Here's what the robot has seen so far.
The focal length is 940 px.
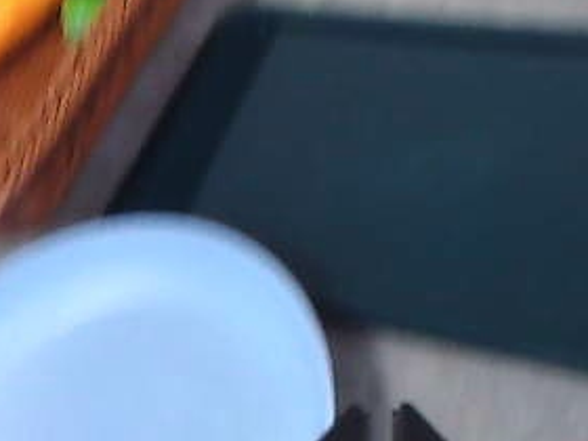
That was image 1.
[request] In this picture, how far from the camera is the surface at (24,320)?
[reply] About 41.2 centimeters
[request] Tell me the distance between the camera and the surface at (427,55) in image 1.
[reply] About 42.9 centimeters
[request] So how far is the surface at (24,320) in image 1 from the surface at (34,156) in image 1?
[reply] About 6.9 centimeters
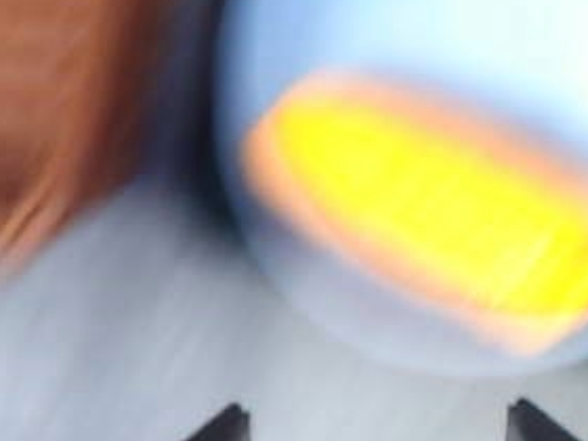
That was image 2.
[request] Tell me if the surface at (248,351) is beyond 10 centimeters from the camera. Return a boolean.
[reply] True
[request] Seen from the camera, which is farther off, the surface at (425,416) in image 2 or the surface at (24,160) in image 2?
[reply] The surface at (24,160) in image 2
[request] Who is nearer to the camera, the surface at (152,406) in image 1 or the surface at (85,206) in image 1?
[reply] The surface at (152,406) in image 1
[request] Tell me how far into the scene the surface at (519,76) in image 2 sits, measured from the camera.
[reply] About 30.4 centimeters
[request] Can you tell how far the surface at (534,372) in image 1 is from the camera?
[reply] About 33.1 centimeters
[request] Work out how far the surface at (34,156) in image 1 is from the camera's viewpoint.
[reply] About 40.4 centimeters
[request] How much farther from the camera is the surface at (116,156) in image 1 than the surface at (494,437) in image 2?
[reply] 17.3 centimeters
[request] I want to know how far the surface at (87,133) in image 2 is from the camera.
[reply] About 33.8 centimeters
